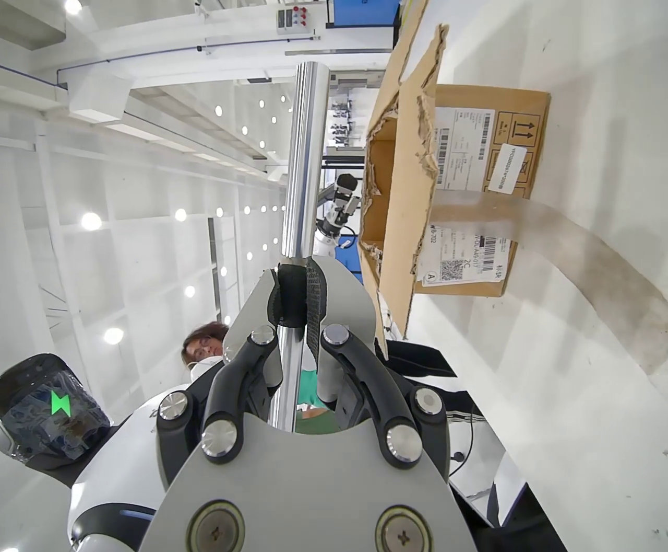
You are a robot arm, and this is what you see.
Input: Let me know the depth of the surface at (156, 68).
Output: ~3.11 m
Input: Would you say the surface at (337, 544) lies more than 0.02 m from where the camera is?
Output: yes
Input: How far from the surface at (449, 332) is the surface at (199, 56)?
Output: ~4.40 m
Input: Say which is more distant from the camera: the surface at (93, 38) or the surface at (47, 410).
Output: the surface at (93, 38)
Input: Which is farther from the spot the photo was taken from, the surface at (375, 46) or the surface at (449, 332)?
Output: the surface at (375, 46)
